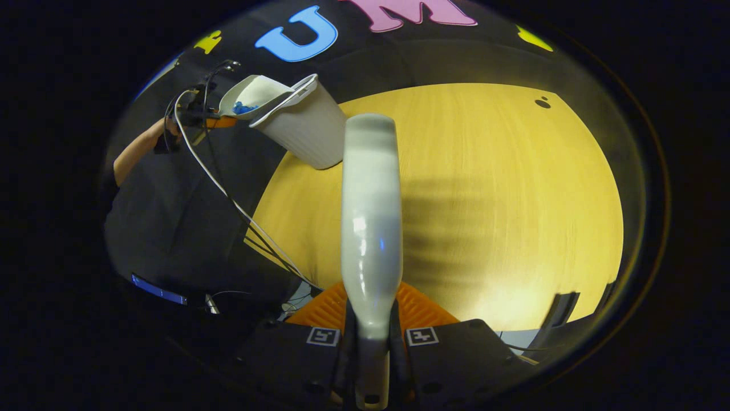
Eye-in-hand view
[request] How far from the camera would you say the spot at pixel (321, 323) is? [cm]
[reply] roughly 7.8 centimetres
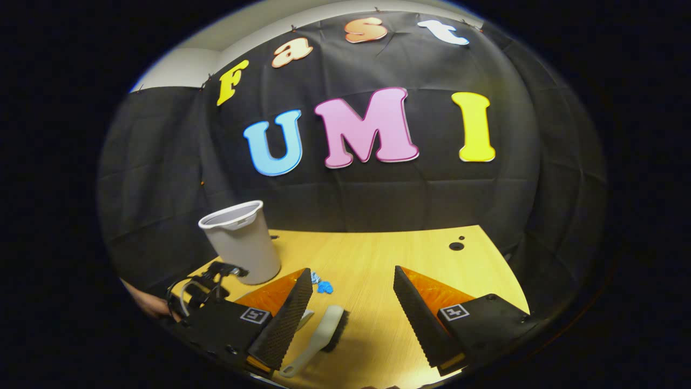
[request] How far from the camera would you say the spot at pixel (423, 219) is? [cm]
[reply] roughly 66.1 centimetres
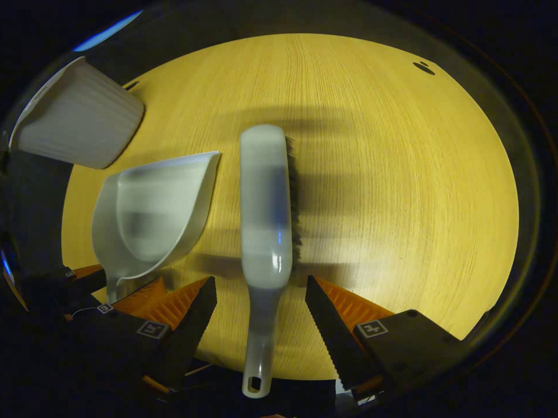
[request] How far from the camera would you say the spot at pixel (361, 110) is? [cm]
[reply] roughly 17.2 centimetres
